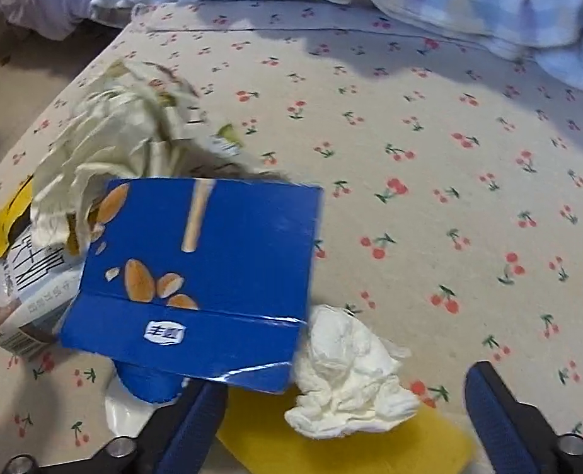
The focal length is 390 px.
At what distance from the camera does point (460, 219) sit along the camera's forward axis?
191 millimetres

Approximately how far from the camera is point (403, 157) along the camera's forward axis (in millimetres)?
219

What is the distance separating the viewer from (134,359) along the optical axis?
0.361 feet

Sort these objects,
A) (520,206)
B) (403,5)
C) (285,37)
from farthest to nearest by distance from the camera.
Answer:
(285,37)
(403,5)
(520,206)

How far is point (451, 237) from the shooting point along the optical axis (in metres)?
0.186

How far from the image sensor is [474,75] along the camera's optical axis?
0.847 ft

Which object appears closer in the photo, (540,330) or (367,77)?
(540,330)

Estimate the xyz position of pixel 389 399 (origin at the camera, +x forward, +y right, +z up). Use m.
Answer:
(0.104, 0.028, -0.048)

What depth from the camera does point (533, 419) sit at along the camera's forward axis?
0.069m

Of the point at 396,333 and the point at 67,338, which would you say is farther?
the point at 396,333

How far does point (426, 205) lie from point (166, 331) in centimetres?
14.7

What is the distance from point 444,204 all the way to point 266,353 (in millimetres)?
137

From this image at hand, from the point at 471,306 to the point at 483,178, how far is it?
8.2 cm

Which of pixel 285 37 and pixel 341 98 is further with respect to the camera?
pixel 285 37

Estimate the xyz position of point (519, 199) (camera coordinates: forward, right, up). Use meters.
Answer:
(0.194, 0.129, 0.024)

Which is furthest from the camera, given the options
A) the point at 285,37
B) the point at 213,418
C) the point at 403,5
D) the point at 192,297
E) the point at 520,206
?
the point at 285,37

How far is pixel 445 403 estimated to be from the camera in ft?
0.471

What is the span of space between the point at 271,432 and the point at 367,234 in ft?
0.359

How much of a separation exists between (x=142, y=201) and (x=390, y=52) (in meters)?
0.238

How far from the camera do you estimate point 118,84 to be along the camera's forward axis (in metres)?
0.167

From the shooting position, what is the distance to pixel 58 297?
159 millimetres

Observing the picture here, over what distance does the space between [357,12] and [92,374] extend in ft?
1.058

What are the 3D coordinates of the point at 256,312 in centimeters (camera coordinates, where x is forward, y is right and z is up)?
(11.4, -1.1, -2.2)
